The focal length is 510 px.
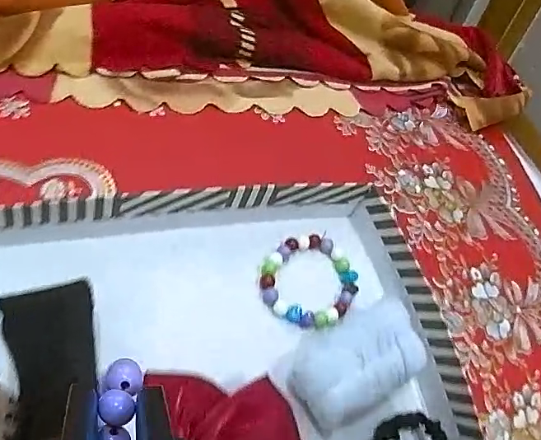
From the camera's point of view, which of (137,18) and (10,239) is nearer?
(10,239)

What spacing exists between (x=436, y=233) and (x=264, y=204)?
0.171 m

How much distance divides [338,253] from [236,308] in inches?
3.49

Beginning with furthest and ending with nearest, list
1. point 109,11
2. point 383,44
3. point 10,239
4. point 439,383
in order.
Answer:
point 383,44 > point 109,11 > point 439,383 > point 10,239

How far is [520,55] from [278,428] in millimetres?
901

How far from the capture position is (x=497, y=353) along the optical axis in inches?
14.45

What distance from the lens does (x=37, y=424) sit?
193 mm

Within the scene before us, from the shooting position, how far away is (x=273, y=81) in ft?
1.480

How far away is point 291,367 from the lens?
0.290 m

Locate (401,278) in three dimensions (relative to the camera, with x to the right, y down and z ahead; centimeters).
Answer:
(9.1, 3.7, 33.9)

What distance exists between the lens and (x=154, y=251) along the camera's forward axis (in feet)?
0.989

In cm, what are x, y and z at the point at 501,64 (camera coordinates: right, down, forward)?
(31.9, -20.6, 60.8)

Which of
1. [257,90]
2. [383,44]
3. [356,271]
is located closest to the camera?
[356,271]

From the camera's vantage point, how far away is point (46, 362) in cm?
21.0

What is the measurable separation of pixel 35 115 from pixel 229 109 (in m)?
0.155

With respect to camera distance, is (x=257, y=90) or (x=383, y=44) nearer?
(x=257, y=90)

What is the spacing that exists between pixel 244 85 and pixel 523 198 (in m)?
0.321

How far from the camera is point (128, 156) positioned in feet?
1.140

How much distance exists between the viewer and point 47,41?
364mm

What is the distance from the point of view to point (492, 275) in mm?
414

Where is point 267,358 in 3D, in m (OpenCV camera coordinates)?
(0.000, 0.079, 0.288)

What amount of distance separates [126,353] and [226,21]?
1.040 ft

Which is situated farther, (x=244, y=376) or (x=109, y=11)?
(x=109, y=11)
